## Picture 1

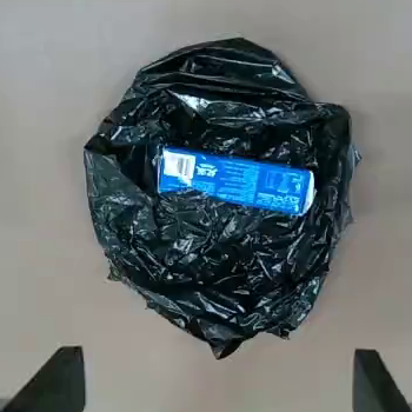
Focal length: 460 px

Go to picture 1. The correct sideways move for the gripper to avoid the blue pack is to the left.
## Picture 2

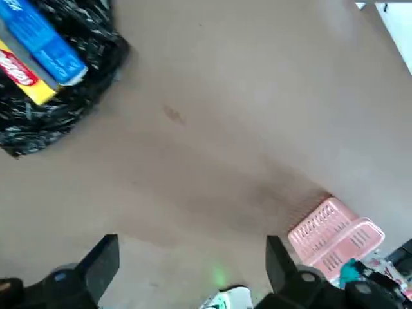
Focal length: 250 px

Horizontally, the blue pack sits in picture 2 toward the left.
